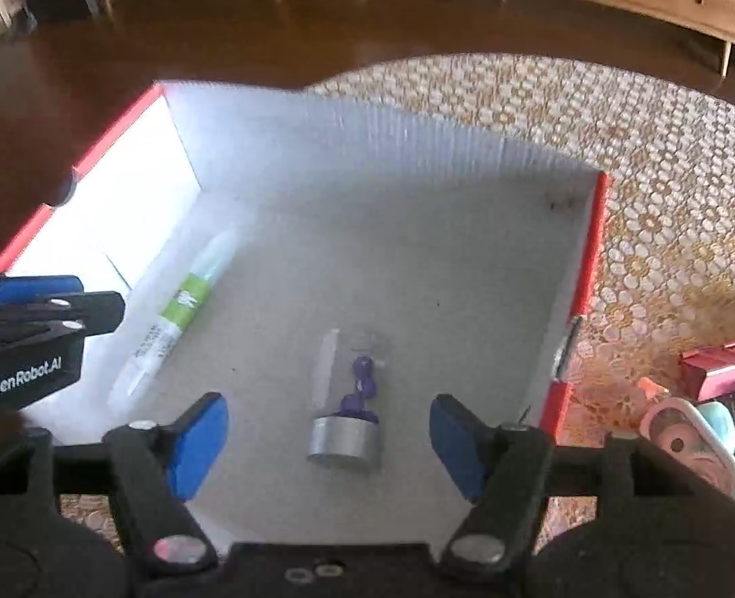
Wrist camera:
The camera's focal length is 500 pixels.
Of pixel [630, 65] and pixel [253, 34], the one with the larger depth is pixel [253, 34].
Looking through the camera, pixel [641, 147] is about 0.38 metres away.
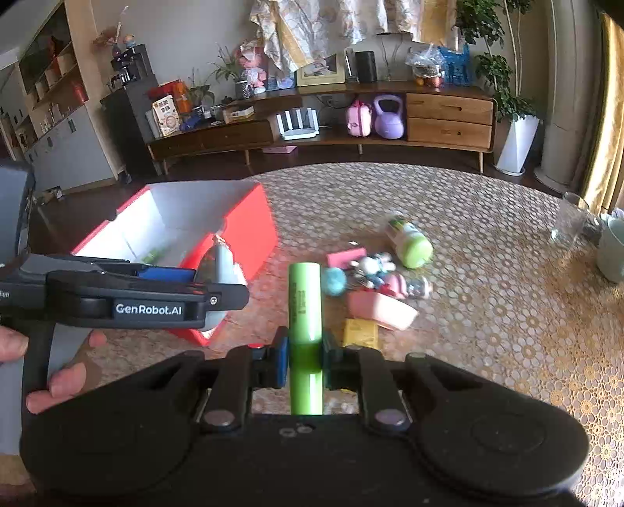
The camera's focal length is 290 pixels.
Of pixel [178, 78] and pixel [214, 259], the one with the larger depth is pixel [178, 78].
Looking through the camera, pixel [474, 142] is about 1.32 metres away.
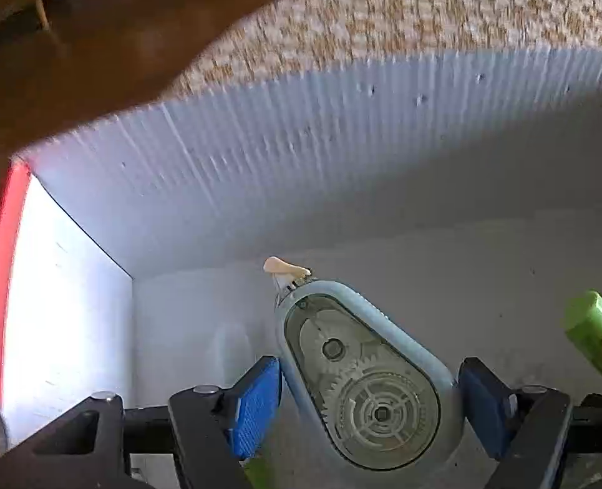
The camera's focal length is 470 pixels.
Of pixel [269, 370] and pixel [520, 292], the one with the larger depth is pixel [520, 292].
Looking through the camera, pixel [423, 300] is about 0.21 metres away.
